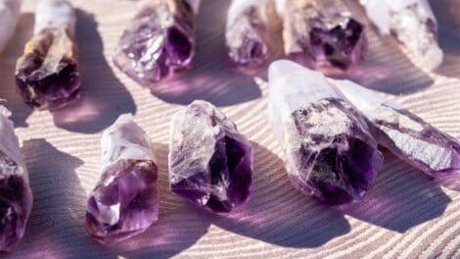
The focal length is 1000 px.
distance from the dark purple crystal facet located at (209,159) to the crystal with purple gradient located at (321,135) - 3.7cm
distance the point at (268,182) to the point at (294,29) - 7.1cm
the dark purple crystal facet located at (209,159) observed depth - 32.3cm
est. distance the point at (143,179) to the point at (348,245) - 7.0cm
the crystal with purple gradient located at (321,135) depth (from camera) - 32.7cm
